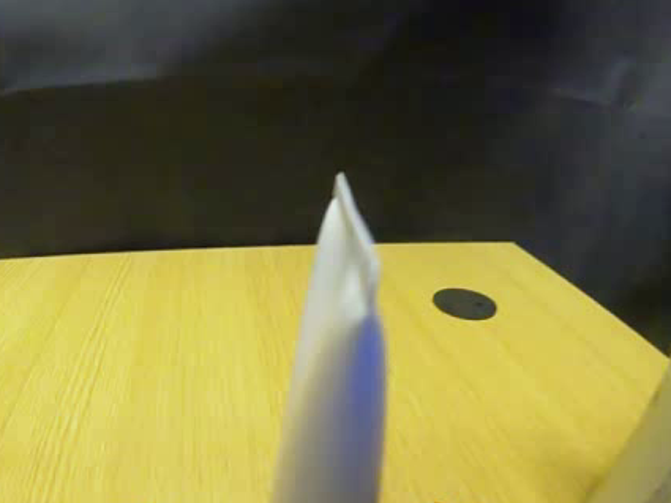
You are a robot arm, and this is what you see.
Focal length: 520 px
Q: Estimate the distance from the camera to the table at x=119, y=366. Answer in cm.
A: roughly 26.0 cm
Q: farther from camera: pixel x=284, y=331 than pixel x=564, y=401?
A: yes
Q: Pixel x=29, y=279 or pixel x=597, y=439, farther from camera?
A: pixel x=29, y=279
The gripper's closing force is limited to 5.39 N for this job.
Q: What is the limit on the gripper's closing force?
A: The closing force is limited to 5.39 N.
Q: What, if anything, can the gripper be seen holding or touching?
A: It isn't clear that the gripper is holding anything, though a blurry, pale, pointed object stands up in the middle of the view.
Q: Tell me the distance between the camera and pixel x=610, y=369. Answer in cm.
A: roughly 29.6 cm
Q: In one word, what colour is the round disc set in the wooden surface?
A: Black
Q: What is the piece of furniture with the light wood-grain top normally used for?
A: It is normally used as a flat surface for working at or putting things on.
